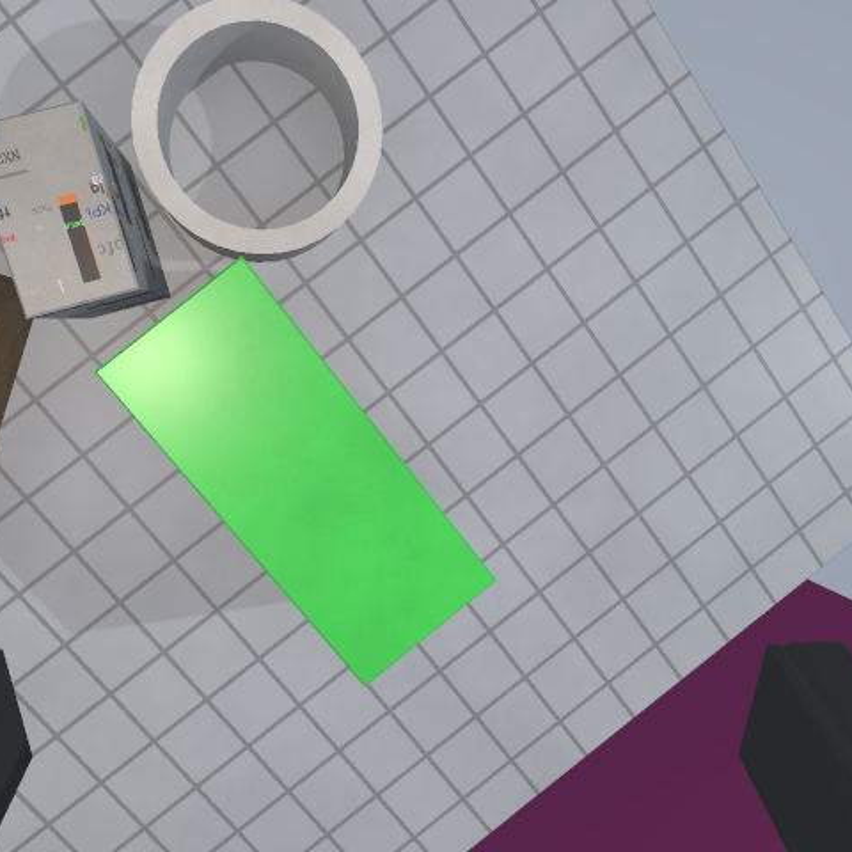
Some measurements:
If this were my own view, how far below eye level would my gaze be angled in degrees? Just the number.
75
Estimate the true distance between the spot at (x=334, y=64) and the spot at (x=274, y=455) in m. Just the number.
0.154
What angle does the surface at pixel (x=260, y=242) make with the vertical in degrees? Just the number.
90
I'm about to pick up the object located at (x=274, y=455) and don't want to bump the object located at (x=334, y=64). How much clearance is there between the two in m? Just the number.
0.005
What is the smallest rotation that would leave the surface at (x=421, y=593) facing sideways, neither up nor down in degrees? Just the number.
90
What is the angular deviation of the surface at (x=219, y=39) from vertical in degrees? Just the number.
0
